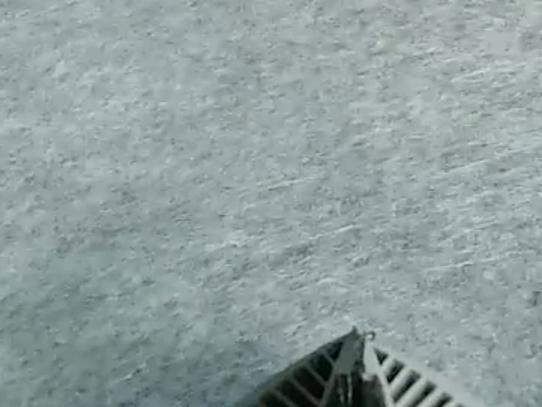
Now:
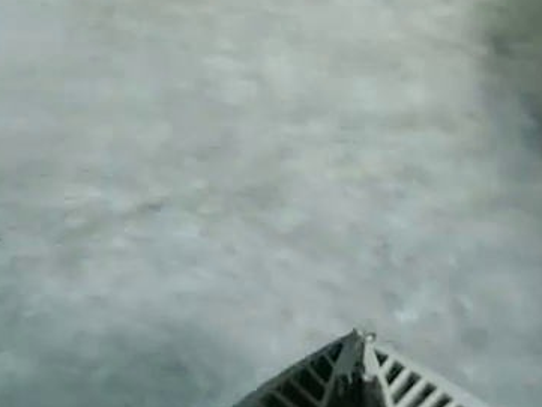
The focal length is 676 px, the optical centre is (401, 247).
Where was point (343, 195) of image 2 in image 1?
[487, 244]
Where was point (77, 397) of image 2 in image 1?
out of view
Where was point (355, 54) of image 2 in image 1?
[494, 98]
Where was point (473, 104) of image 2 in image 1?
out of view
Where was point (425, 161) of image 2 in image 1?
out of view
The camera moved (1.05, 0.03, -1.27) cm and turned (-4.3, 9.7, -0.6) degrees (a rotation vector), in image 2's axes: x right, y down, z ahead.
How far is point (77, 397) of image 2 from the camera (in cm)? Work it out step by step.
Match in image 1: out of view, so can't triangulate
Estimated depth ≈ 19.0 cm
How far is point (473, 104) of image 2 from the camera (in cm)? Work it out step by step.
Match in image 1: out of view, so can't triangulate
Estimated depth ≈ 23.9 cm
